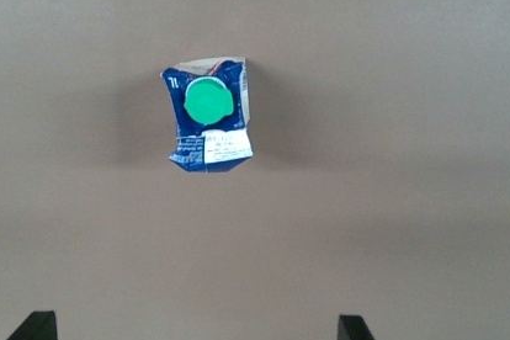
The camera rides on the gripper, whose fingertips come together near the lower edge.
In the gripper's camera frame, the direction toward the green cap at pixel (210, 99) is up.
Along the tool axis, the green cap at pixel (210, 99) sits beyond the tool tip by 182 millimetres.
